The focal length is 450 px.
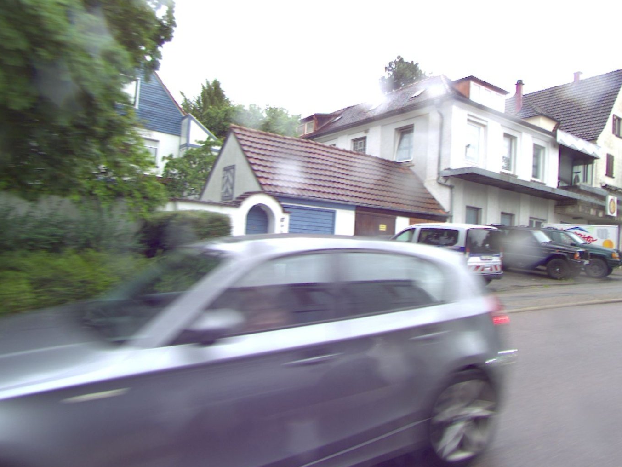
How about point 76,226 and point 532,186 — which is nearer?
point 76,226

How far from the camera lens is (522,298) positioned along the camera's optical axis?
9141 mm

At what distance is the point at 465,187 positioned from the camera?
20.1 metres

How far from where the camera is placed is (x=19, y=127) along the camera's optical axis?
623 cm

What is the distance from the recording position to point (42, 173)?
9003mm

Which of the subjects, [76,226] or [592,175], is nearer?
[76,226]

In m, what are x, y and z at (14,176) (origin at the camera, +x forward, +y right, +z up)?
(6.93, -4.58, 0.84)

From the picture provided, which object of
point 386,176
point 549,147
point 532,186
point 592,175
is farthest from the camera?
point 592,175

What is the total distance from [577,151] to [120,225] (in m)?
26.3

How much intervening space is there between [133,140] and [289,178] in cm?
1241

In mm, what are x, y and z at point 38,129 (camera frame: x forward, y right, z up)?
(6291, -3826, 1400)

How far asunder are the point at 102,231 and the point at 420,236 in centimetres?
791

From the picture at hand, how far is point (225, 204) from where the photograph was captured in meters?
12.4

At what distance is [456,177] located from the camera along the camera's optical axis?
1960cm

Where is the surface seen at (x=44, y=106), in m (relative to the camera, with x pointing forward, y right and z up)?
(6.35, -3.78, 1.73)

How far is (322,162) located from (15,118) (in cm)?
1185

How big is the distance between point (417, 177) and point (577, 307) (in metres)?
11.3

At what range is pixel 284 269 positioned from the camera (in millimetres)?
2678

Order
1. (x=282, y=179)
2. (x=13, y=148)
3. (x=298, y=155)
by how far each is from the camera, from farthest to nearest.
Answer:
(x=298, y=155) > (x=282, y=179) > (x=13, y=148)

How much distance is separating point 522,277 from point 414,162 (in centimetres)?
661

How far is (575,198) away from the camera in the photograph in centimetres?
2378

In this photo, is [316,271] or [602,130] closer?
[316,271]

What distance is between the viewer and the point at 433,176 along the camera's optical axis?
1874 cm
